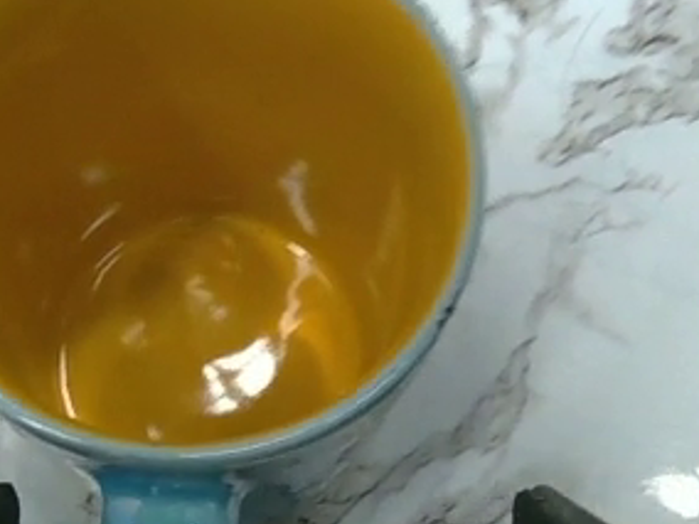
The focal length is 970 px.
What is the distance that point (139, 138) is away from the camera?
0.574 feet

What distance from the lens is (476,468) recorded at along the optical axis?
23.9 cm

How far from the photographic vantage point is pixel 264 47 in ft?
0.53

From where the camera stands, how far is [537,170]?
27.1 centimetres

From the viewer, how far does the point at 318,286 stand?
0.613 feet

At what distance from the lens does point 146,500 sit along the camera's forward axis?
0.404 feet

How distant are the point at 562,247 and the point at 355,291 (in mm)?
99

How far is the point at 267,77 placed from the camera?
0.546ft

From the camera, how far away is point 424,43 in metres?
0.14

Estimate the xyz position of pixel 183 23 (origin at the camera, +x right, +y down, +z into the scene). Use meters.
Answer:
(-0.027, -0.038, 0.160)

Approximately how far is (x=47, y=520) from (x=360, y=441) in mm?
79

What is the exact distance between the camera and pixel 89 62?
16.0cm

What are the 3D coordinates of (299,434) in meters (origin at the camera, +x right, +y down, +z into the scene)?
(-0.007, 0.022, 0.122)

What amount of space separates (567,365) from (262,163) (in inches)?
4.39

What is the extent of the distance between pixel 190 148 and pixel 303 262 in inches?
1.19

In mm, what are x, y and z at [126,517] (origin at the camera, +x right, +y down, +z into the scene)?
(-30, 34, 123)

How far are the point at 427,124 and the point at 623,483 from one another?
0.13 meters
